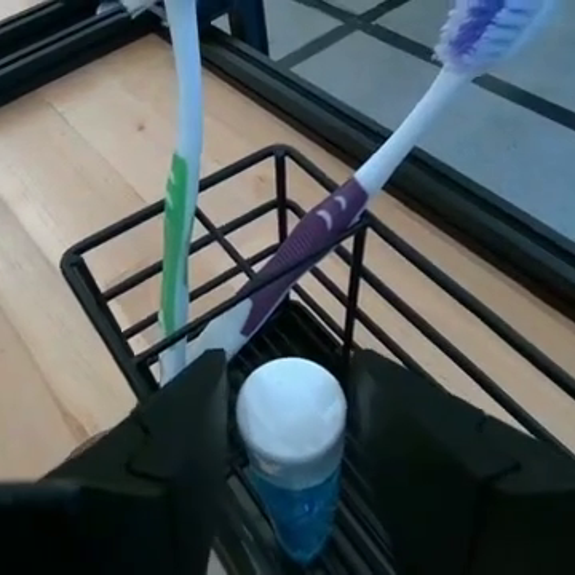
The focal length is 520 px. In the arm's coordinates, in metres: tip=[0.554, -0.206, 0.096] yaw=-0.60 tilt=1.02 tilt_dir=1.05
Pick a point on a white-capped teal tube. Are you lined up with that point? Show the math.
White-capped teal tube: at (289, 456)
Going straight down, the gripper lands at: (296, 372)
Error right in the image: about -0.003 m
Error up in the image: about -0.018 m
Image right, in the arm's axes = (cos(yaw), sin(yaw)) = (cos(-0.60), sin(-0.60)) = (0.825, -0.565)
Image up, in the arm's axes = (-sin(yaw), cos(yaw)) = (0.565, 0.825)
Move = error right * image right + error up * image up = -0.003 * (0.825, -0.565) + (-0.018) * (0.565, 0.825) = (-0.013, -0.013) m
New position = tip + move = (0.554, -0.206) + (-0.013, -0.013) = (0.541, -0.219) m
Length of the move = sqrt((-0.013)^2 + (-0.013)^2) = 0.018 m
Lined up (within 0.02 m)? 0.018 < 0.02, so yes
